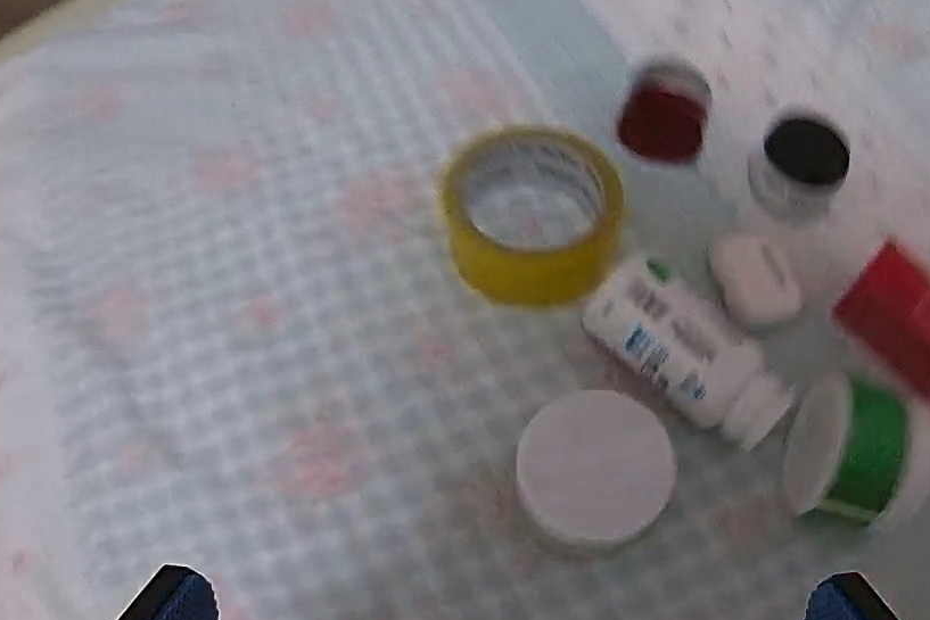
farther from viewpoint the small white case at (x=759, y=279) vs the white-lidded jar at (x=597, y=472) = small white case
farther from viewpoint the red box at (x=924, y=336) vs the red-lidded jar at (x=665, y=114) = red-lidded jar
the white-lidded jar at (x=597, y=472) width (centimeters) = 7.2
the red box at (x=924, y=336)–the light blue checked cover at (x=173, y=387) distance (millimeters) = 398
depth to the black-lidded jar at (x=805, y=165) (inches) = 14.2
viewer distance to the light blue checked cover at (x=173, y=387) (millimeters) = 347
